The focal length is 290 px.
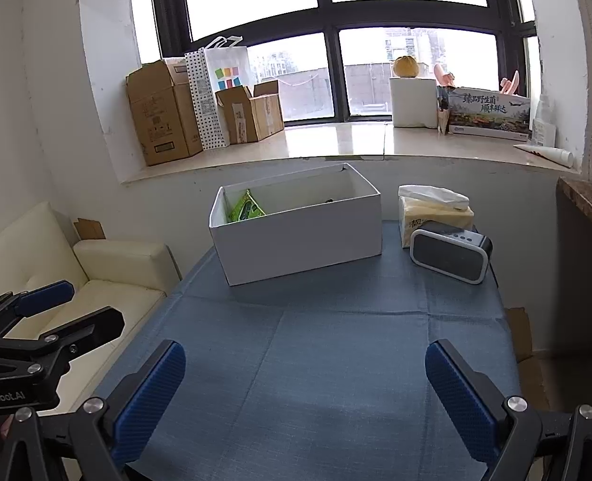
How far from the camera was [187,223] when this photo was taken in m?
0.915

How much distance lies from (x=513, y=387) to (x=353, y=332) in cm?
23.0

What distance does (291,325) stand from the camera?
0.405m

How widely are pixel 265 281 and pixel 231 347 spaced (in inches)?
5.85

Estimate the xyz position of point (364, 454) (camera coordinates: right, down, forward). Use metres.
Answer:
(0.069, 0.213, 0.228)

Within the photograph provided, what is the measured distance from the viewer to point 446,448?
20.9cm

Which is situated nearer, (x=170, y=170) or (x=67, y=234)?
(x=170, y=170)

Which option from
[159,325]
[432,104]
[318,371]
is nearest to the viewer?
[318,371]

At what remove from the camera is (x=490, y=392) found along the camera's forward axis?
0.218 feet

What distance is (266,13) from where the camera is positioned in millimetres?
980

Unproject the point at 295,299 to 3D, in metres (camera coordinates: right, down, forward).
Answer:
(-0.001, 0.093, 0.453)

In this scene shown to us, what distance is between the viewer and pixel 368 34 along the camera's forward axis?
3.034 ft

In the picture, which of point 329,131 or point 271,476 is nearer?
point 271,476

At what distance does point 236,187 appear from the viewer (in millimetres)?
626

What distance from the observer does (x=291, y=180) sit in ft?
2.087

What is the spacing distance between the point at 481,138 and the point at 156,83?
1.099 metres

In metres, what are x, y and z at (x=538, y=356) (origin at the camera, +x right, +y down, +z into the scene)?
(0.908, 0.416, 0.738)

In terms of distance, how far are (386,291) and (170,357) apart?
388mm

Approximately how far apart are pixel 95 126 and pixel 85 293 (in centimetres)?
71.7

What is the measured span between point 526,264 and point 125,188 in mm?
1329

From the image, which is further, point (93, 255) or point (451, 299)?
point (93, 255)

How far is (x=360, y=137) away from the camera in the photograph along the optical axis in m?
0.817

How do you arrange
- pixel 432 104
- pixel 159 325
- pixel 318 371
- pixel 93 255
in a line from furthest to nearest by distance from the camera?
pixel 93 255
pixel 432 104
pixel 159 325
pixel 318 371
